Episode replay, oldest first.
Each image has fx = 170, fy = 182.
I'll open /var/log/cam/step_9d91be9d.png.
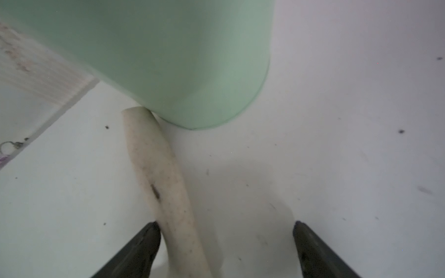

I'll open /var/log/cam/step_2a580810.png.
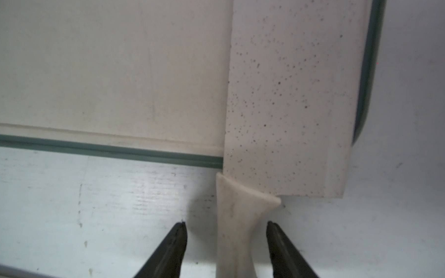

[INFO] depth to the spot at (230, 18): 3 inches
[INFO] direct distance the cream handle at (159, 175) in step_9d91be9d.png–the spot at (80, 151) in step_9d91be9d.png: 3 inches
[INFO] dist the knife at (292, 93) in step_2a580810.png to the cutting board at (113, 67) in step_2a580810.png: 4 inches
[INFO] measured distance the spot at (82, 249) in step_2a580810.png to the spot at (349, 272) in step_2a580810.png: 7 inches
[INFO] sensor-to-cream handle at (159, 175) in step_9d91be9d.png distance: 4 inches
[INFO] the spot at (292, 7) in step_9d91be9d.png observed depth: 5 inches
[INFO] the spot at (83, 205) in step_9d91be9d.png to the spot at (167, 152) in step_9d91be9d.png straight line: 3 inches
